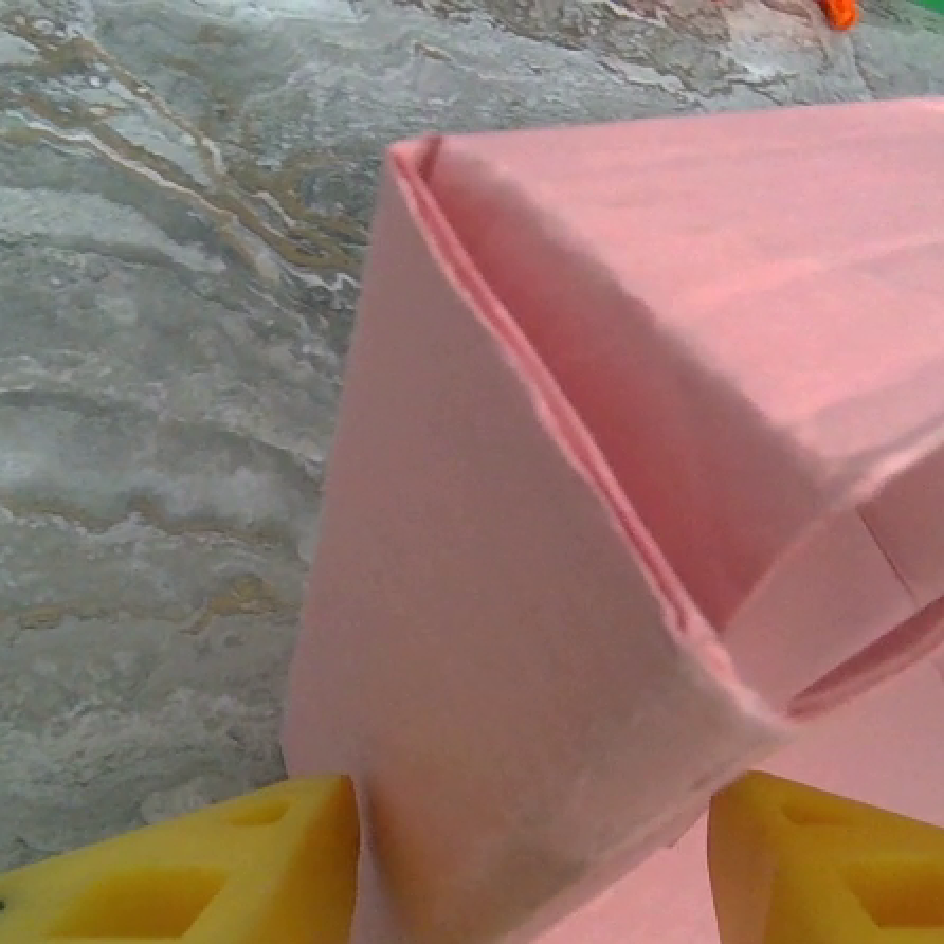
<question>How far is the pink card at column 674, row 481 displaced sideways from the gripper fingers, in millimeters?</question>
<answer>9 mm to the right</answer>
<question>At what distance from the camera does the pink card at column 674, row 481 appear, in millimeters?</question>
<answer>52 mm</answer>
